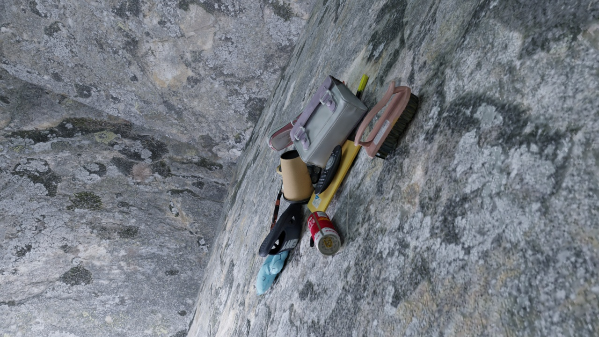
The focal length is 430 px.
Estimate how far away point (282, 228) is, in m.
1.164
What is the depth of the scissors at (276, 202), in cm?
132.0
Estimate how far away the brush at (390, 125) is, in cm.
81.8
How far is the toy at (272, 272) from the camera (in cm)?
126.4
